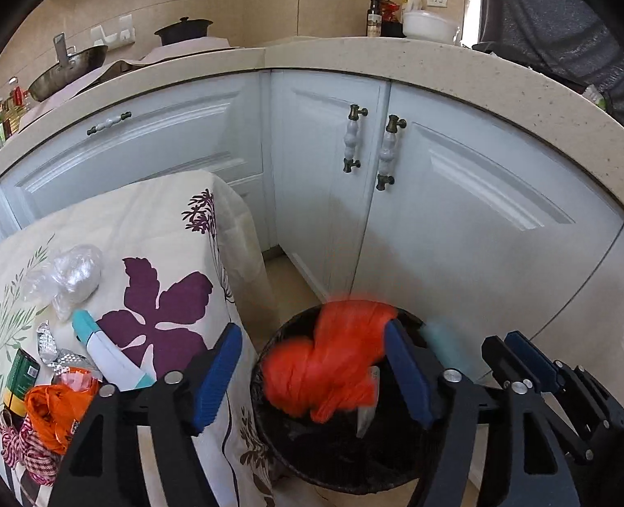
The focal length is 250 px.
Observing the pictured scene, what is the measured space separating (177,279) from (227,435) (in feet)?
0.360

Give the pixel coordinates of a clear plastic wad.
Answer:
(73, 279)

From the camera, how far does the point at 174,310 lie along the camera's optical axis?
0.462 ft

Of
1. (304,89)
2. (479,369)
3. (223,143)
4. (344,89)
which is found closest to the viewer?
(479,369)

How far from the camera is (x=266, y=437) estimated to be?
8.27 inches

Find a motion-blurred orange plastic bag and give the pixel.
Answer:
(329, 369)

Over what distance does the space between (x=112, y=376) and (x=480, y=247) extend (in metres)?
0.375

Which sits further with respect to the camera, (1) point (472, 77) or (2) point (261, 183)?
(2) point (261, 183)

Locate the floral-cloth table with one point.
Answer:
[166,242]

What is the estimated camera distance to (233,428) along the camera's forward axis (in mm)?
131

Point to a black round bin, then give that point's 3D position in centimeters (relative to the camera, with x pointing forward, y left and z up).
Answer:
(268,434), at (21.4, 4.7, -19.3)

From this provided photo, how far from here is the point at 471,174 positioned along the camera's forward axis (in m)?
0.244

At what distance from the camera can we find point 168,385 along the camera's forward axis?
0.066 meters

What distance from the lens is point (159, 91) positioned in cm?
40.9

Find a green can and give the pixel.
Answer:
(20, 377)

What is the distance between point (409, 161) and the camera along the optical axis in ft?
1.044

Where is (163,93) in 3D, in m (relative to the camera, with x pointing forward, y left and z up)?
(0.418, 0.340, 0.373)

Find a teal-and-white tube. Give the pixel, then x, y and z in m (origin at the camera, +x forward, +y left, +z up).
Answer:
[108, 352], at (0.104, 0.122, -0.058)

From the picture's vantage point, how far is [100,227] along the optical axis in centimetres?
20.6

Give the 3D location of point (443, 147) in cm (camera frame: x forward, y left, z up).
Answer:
(26.3, -16.3, 13.3)

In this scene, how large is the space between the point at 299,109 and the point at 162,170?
0.371 metres

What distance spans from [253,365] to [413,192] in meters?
0.320

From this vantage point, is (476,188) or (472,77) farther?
(476,188)
